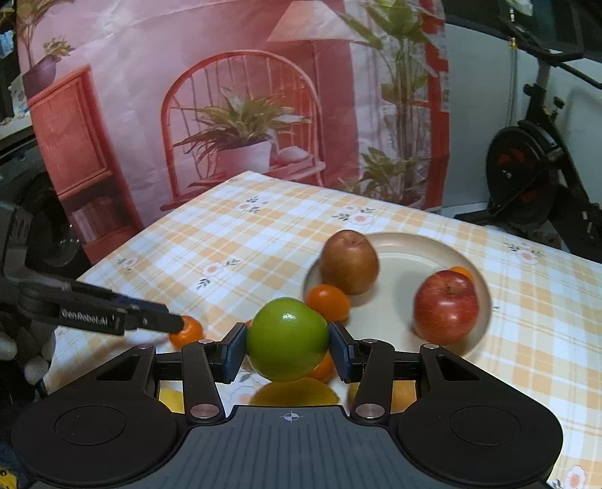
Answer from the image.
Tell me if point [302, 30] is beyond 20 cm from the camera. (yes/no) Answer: Yes
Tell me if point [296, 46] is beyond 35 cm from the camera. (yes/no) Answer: Yes
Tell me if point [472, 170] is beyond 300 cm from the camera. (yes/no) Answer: No
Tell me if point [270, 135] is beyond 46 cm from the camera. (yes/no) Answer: Yes
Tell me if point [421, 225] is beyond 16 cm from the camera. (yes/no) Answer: Yes
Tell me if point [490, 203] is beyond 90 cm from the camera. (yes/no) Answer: Yes
